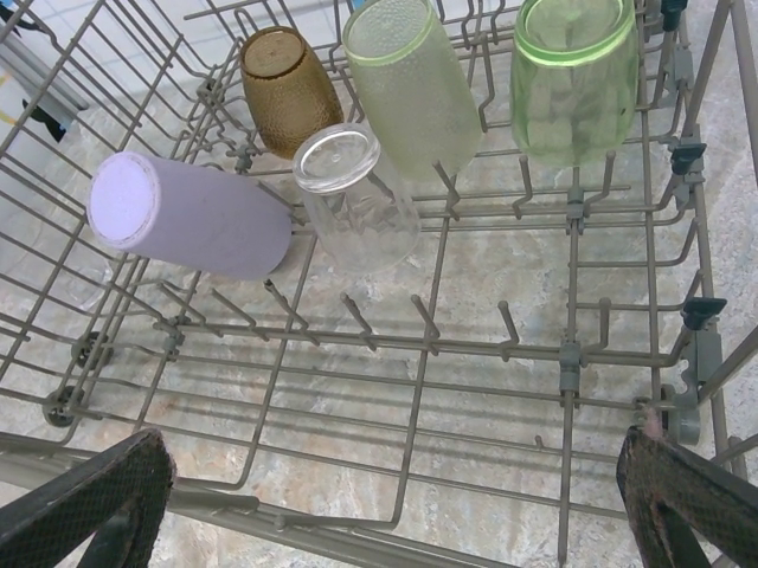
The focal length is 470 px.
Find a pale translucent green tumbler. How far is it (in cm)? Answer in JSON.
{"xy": [575, 68], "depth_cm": 25.1}
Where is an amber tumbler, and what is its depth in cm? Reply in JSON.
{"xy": [290, 95], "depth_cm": 33.4}
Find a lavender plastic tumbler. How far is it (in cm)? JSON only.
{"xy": [206, 219], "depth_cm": 30.3}
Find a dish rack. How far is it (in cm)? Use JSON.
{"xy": [506, 357], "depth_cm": 27.3}
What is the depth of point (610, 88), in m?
0.27
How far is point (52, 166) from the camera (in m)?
0.67
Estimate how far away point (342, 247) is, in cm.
32.0
